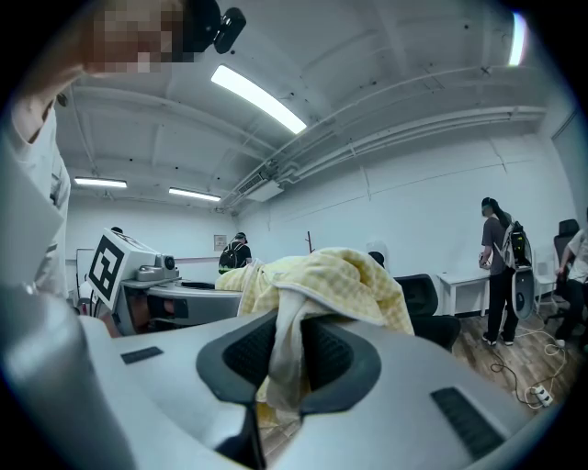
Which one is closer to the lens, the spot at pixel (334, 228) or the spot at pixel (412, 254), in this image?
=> The spot at pixel (412, 254)
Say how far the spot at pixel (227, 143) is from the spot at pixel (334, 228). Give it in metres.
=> 2.5 m
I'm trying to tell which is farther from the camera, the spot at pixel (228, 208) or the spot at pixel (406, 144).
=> The spot at pixel (228, 208)
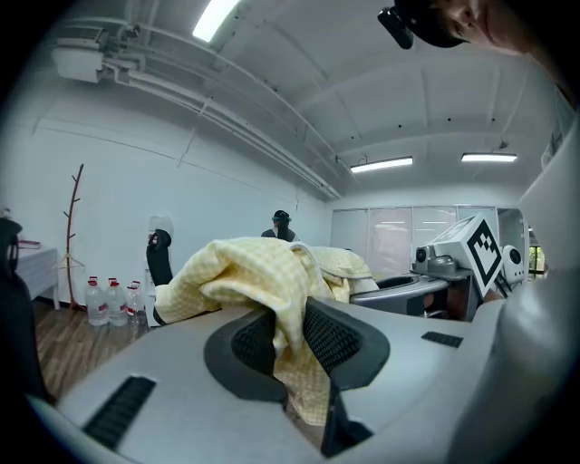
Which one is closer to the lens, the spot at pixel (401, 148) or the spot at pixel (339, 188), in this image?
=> The spot at pixel (401, 148)
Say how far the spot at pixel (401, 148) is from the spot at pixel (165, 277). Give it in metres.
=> 4.5 m
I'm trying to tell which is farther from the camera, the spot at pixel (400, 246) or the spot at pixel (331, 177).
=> The spot at pixel (331, 177)
